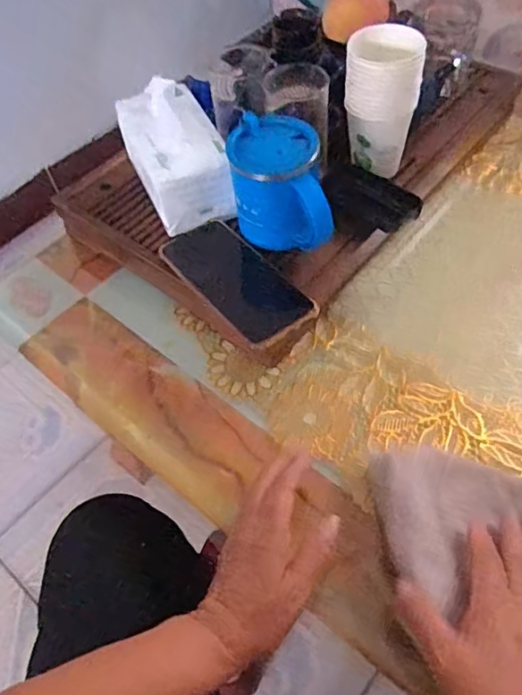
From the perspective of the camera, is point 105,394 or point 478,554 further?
point 105,394

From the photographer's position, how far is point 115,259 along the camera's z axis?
642 mm

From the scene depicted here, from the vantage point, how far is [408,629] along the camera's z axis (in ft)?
1.274

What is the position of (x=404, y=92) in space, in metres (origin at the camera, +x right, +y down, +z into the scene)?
(0.143, -0.254, 0.556)

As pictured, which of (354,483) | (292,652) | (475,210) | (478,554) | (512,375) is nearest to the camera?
(478,554)

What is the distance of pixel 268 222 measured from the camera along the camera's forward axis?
545 mm

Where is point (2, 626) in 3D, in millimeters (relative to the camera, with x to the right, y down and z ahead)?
(-422, 456, 910)

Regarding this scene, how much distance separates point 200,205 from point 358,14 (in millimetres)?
274

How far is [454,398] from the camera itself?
531 mm

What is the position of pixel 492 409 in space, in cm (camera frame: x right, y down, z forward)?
(21.6, 5.8, 52.1)

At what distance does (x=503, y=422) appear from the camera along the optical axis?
513 mm

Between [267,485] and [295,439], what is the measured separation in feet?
0.295

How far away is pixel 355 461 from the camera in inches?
19.63

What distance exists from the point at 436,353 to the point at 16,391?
83.5 centimetres

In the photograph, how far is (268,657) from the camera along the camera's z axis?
2.670ft

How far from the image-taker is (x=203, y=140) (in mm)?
552

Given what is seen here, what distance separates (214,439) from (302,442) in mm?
83

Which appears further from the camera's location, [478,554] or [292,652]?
[292,652]

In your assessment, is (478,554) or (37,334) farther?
(37,334)

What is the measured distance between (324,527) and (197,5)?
1442 millimetres

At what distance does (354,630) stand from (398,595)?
55 millimetres

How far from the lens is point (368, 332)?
582 mm

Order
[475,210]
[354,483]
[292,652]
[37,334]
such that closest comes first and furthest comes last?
[354,483], [37,334], [475,210], [292,652]
